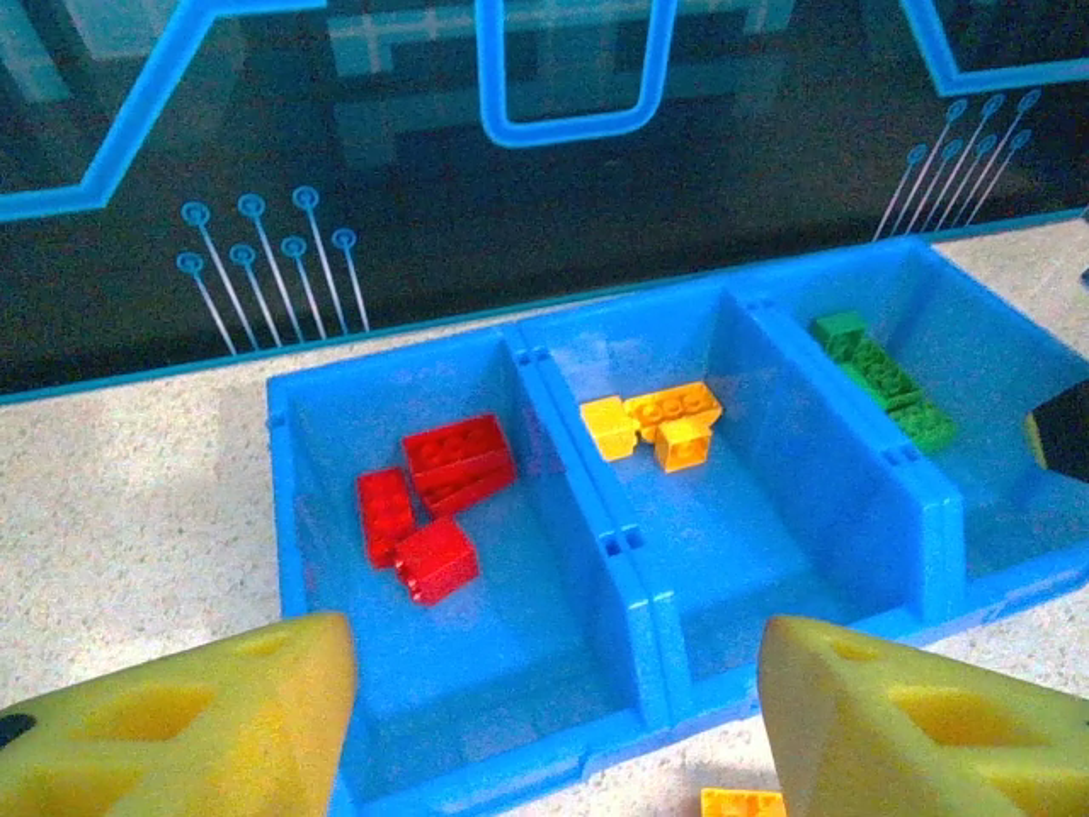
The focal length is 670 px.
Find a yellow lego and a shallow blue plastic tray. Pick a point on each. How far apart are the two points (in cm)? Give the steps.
Yellow lego: at (610, 426), depth ≈ 45.9 cm
Shallow blue plastic tray: at (652, 639), depth ≈ 28.7 cm
Difference across the image ≈ 8.8 cm
Depth difference = 45.9 - 28.7 = 17.2 cm
Distance = √(difference across the image² + depth difference²) = √(8.8² + 17.2²) = 19.3 cm
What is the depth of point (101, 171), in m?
0.41
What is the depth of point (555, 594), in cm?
42.0
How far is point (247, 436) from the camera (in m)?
0.49
